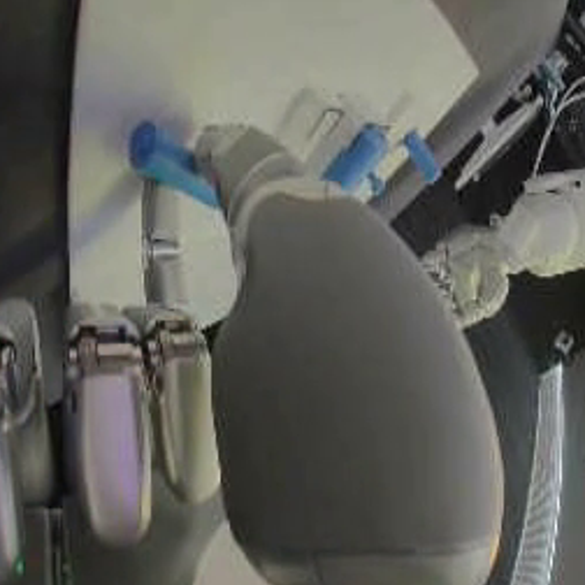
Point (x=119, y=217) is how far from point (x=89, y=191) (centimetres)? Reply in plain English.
A straight line from point (x=89, y=191) to point (x=119, y=217) would be 2.6 cm long.
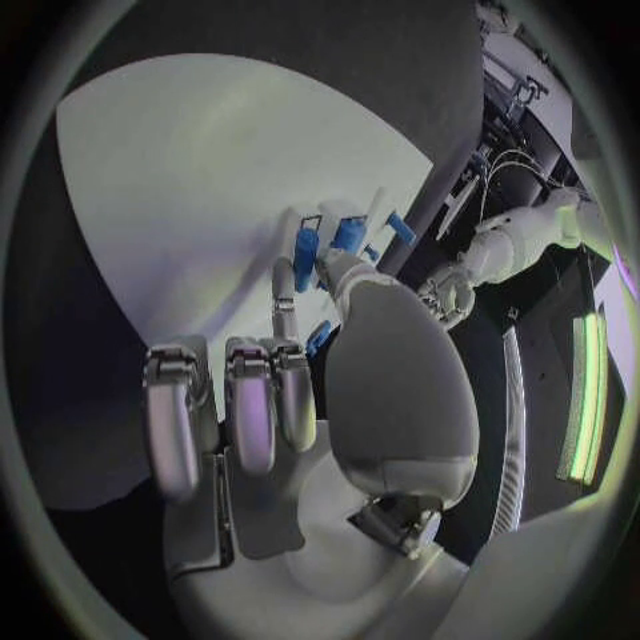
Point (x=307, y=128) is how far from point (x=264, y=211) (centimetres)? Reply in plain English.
A straight line from point (x=264, y=211) to point (x=307, y=128) would be 4.9 cm long.
